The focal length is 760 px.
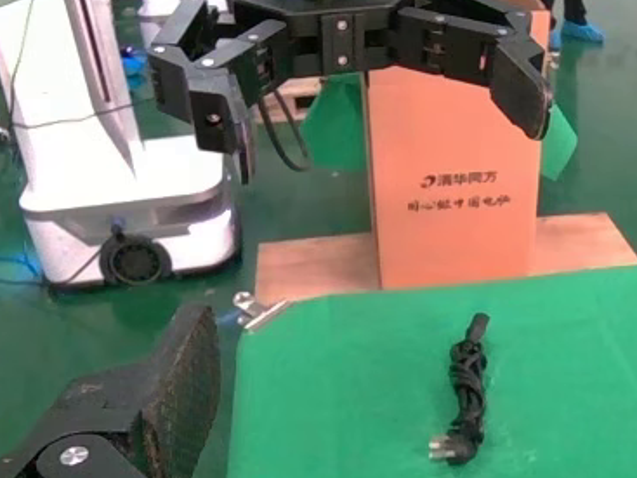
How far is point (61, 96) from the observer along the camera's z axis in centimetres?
196.5

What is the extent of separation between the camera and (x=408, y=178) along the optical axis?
5.464ft

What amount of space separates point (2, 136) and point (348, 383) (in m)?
2.74

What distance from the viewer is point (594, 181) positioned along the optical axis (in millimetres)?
2456

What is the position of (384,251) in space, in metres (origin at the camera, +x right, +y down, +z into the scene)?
(0.158, 0.030, 1.766)

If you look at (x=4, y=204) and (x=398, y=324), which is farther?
(x=4, y=204)

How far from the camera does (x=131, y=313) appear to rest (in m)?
2.11

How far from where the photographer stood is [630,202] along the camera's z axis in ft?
7.63

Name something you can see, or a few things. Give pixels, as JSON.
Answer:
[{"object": "power cord", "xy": [467, 388]}]

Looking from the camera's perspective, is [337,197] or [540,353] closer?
[540,353]

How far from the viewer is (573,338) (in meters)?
0.87

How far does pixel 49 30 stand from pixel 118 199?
0.43 m

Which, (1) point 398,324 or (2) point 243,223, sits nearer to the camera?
(1) point 398,324

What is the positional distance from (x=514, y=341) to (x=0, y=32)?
1.51 metres

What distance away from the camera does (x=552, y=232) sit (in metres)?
2.16

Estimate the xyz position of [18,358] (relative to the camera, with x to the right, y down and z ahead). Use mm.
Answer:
(-745, 305, 1990)

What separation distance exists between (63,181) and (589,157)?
1.70m

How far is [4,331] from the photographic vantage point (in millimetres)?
2098
